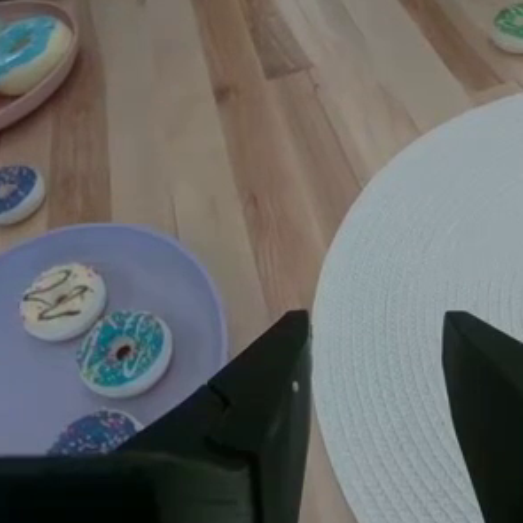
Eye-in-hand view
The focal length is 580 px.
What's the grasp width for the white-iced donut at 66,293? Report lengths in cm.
4.7 cm.
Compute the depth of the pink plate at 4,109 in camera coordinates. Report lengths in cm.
45.8 cm.
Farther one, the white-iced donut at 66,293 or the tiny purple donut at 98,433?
The white-iced donut.
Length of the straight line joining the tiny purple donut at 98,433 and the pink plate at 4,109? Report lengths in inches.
12.0 in.
